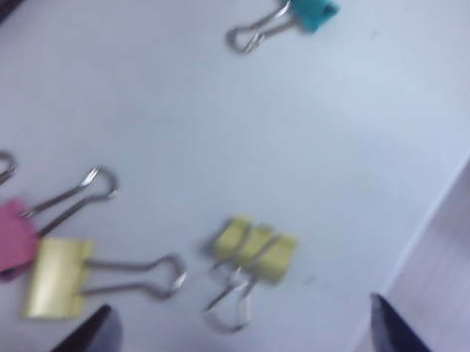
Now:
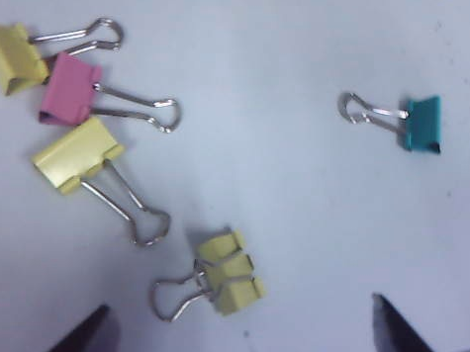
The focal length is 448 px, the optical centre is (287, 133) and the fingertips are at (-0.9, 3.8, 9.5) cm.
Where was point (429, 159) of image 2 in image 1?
[336, 23]
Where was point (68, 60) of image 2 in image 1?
out of view
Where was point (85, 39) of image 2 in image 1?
out of view
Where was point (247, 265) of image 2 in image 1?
[264, 233]
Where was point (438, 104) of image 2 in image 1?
out of view
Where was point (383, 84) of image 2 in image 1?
out of view
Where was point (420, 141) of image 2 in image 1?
[316, 15]
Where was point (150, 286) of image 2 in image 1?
[206, 315]
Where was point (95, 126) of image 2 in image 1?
[52, 244]
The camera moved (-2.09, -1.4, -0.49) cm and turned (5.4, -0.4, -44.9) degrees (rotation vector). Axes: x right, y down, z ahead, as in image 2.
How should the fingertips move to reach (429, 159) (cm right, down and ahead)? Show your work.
Same point in image 1: (336, 23)
Lens distortion: small
Without the rotation = (336, 23) rotated by (-5.4, 0.4, 44.9) degrees = (385, 129)
Shift in x = 385 − 429 = -44 px
Pixels from centre = 385 − 287 = 98 px
Depth = (focal length × move right − pixels from centre × move ahead) ÷ shift = (448 × (-2.09) − 98 × (-0.49)) ÷ (-44) = (-936.32 − (-48.02)) ÷ (-44) = -888.3 ÷ (-44) = 20.2 cm
Right of the camera = (x − centre x) × depth ÷ focal length = (429 − 287) × 20.2 ÷ 448 = 6.4 cm
Down from the camera = (y − centre y) × depth ÷ focal length = (159 − 133) × 20.2 ÷ 448 = 1.2 cm
Offset = (right, down, depth) − fingertips = (6.4, 1.2, 20.2) − (-0.9, 3.8, 9.5) = (7.3, -2.6, 10.7) cm
Between the fingers? no
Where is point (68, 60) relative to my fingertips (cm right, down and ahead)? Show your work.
Same point in image 1: out of view, so can't triangulate
Depth by eye ≈ 16.5 cm
Right of the camera = (x − centre x) × depth ÷ focal length = (68 − 287) × 16.5 ÷ 448 = -8.1 cm
Down from the camera = (y − centre y) × depth ÷ focal length = (60 − 133) × 16.5 ÷ 448 = -2.7 cm
Offset = (right, down, depth) − fingertips = (-8.1, -2.7, 16.5) − (-0.9, 3.8, 9.5) = (-7.2, -6.5, 7.0) cm
Between the fingers? no
